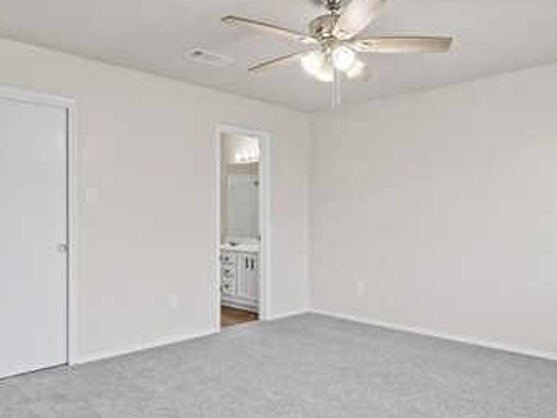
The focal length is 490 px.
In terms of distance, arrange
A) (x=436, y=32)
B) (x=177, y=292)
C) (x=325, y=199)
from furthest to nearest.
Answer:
(x=325, y=199), (x=177, y=292), (x=436, y=32)

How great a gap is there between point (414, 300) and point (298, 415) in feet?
7.70

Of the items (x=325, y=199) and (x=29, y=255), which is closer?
(x=29, y=255)

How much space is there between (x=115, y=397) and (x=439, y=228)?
10.3ft

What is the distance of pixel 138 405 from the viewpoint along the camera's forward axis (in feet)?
10.00

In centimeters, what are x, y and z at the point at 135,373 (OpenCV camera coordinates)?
(-104, 122, 366)

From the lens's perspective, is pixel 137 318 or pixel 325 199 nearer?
pixel 137 318

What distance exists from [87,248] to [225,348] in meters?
1.42

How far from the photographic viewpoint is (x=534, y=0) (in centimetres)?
272

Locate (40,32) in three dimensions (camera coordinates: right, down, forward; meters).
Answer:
(-1.60, -1.19, 3.48)

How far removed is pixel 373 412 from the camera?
2856mm

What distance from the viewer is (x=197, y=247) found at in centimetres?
478

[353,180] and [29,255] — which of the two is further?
[353,180]

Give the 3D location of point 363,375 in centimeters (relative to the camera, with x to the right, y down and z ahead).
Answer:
(64, 123, 352)

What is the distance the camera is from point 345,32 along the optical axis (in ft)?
8.36

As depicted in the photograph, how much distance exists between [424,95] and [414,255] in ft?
5.20

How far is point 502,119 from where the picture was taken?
415 cm

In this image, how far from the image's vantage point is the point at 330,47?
9.06 feet

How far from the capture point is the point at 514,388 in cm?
317

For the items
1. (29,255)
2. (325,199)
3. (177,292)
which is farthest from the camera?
(325,199)

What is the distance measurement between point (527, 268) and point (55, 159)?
12.9 feet

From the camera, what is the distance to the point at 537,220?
3928 millimetres

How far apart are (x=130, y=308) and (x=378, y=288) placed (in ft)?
8.17
